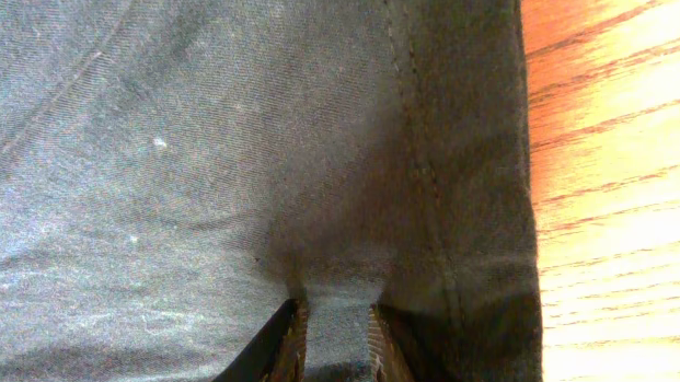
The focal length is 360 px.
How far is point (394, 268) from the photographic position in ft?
0.29

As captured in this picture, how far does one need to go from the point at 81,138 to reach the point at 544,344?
129 millimetres

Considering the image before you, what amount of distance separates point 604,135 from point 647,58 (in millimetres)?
14

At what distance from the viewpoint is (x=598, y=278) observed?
8.1cm

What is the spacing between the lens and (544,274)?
82 millimetres

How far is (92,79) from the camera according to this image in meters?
0.08

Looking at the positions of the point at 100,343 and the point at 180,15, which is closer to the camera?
the point at 180,15

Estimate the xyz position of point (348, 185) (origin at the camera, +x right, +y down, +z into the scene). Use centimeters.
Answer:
(0.2, -0.1, 8.1)

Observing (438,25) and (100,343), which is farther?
(100,343)

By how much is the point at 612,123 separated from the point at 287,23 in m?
0.07

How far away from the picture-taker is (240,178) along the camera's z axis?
0.281 ft

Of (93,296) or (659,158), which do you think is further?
(93,296)

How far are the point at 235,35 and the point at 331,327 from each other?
0.257ft

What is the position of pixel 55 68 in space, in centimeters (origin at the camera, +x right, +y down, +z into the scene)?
(-6.7, -2.9, 8.2)

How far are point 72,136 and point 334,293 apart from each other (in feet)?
0.26

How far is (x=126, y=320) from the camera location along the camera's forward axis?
0.379 feet

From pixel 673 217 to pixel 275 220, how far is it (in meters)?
0.09

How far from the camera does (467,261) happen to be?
8.4 cm

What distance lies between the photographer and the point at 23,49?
8.2cm

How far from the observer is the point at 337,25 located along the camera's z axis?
0.07 metres

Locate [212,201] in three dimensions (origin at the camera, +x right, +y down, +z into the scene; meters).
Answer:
(-0.032, 0.003, 0.090)

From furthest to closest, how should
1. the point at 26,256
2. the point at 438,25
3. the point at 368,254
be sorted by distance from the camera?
the point at 26,256, the point at 368,254, the point at 438,25

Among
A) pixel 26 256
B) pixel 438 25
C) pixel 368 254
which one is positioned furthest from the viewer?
pixel 26 256
